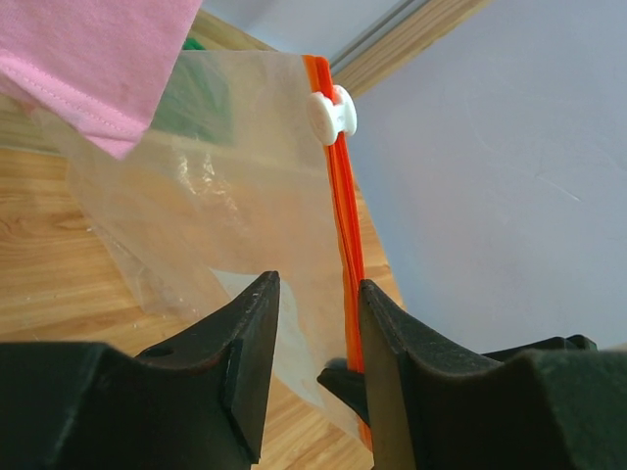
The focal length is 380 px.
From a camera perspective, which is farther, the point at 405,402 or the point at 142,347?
the point at 142,347

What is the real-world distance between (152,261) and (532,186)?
0.60 metres

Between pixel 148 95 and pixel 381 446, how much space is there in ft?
0.55

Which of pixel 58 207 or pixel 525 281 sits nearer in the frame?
pixel 58 207

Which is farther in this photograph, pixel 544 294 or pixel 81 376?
pixel 544 294

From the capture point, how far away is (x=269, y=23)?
682mm

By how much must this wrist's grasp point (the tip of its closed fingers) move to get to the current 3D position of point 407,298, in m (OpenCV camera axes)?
(0.181, 0.105, 0.641)

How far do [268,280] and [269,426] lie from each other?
0.33 meters

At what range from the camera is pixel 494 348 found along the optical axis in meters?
0.69

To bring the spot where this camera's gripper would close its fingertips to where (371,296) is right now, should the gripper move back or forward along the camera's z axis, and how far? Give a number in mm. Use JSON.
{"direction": "back", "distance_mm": 27}

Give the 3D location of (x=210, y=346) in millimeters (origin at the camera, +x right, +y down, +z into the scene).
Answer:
(-23, 23, 80)

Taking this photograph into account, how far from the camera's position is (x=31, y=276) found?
300mm

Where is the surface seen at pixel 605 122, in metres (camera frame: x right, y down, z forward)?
(0.439, -0.178, 0.580)

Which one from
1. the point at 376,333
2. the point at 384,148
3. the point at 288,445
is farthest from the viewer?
the point at 384,148

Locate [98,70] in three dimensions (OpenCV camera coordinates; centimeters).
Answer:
(-9.4, -7.1, 16.0)

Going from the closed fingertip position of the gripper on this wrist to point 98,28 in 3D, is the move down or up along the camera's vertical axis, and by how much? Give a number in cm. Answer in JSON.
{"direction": "up", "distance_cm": 10.1}

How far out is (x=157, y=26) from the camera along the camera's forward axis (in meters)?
0.15

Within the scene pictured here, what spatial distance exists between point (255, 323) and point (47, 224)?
312mm

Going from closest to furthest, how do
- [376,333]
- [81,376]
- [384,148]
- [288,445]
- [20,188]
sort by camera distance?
[81,376] → [376,333] → [20,188] → [288,445] → [384,148]

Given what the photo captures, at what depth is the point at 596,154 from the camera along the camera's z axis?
0.59 meters

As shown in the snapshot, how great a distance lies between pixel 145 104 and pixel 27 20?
0.160 ft

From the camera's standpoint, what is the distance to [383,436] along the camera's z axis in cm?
8.8

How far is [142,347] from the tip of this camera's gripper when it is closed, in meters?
0.26

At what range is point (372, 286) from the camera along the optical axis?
13.3cm

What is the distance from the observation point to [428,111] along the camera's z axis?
74.5 centimetres

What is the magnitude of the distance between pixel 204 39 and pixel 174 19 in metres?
0.45

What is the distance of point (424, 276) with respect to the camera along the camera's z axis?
0.77 m
